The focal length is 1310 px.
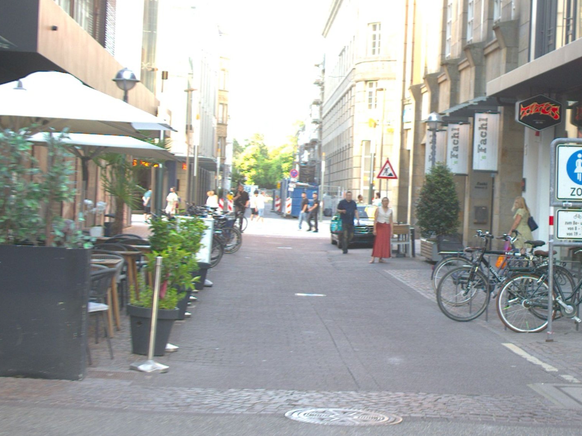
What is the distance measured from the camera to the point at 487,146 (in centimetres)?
3306

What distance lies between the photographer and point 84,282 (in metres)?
9.94

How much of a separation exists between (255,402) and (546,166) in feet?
69.9

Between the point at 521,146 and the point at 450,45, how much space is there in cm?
1735

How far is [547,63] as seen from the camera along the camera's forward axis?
2934cm

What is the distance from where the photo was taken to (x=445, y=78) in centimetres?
4703

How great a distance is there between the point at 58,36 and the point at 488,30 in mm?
21711

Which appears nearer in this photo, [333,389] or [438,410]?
[438,410]

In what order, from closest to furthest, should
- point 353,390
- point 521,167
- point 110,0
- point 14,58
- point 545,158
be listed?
1. point 353,390
2. point 14,58
3. point 545,158
4. point 521,167
5. point 110,0

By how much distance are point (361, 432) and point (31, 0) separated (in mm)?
14315

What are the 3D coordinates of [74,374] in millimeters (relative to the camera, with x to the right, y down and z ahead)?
(-1641, 1180, 9987)

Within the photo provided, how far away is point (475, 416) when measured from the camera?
931 cm

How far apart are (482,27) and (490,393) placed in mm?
32398

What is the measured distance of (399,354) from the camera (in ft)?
43.8

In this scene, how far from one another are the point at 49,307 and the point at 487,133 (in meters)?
24.2

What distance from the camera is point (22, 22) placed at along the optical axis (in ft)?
69.1

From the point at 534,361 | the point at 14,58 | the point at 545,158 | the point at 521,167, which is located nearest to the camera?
the point at 534,361

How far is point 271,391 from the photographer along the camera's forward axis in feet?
34.2

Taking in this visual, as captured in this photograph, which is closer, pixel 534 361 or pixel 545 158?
pixel 534 361

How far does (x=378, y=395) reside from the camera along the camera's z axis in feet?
33.9

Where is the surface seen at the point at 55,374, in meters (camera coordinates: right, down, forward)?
(-1.78, 1.18, 9.98)

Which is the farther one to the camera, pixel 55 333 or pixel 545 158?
pixel 545 158

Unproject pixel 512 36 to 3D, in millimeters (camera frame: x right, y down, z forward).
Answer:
(5517, -4510, 32706)
